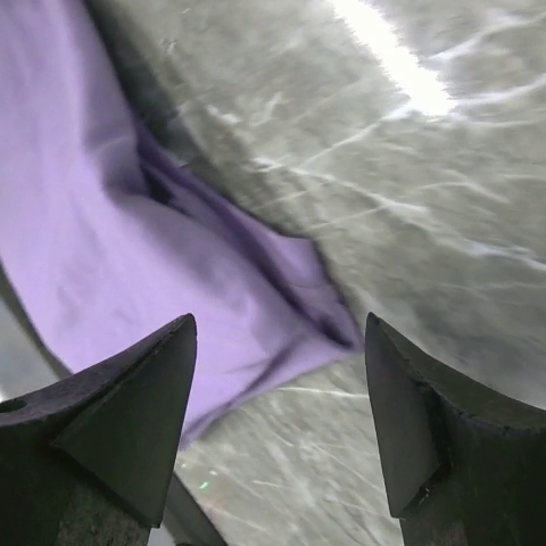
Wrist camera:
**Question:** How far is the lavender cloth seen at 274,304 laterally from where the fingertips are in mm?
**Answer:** left: 3mm

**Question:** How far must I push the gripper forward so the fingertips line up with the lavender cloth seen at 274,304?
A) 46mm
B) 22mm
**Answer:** B) 22mm

